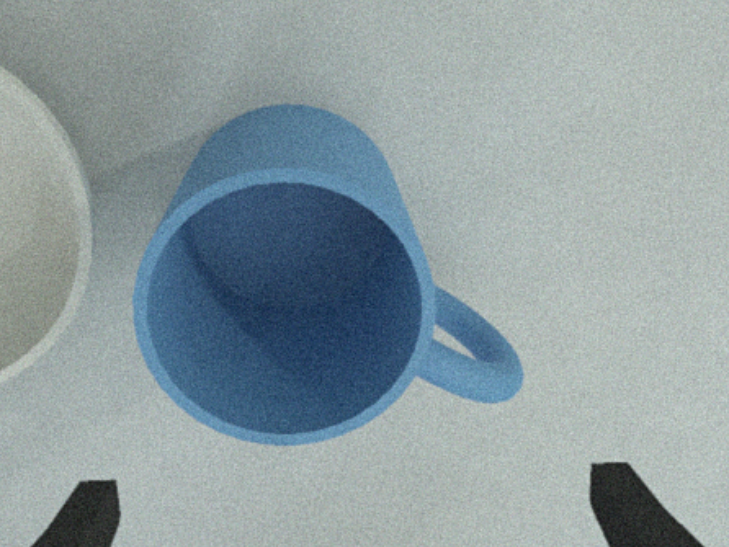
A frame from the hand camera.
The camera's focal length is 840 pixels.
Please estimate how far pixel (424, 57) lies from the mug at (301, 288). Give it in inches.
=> 3.1 inches
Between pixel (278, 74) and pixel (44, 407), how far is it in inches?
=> 5.2 inches
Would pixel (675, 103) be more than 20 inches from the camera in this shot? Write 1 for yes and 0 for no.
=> 0
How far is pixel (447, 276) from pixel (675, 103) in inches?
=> 3.3 inches
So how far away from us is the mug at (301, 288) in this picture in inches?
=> 10.1 inches
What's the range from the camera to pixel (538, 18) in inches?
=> 9.3 inches
